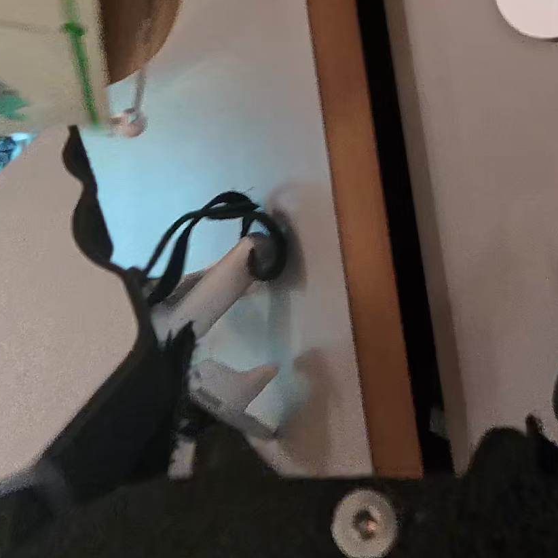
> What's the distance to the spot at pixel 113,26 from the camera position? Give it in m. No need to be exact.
0.13 meters
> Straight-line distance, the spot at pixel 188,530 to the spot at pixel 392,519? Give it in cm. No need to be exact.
2 centimeters
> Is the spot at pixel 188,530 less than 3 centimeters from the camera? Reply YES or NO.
NO
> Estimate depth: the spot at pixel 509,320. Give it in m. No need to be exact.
0.26 meters
